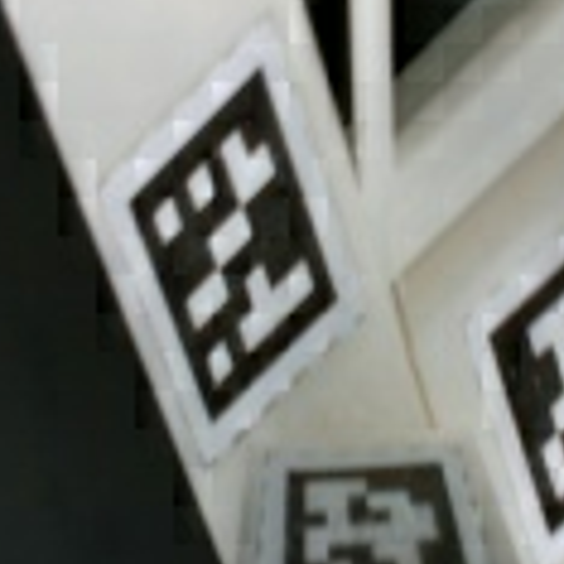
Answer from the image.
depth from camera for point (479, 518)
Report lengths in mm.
79
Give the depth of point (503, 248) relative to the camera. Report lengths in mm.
101
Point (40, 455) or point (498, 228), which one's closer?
point (498, 228)
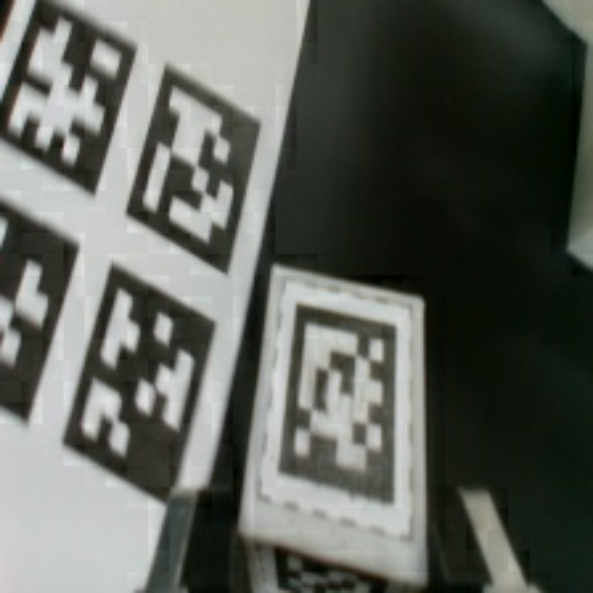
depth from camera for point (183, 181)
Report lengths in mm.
194
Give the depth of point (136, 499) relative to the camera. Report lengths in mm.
171
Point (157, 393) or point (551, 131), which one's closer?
point (157, 393)
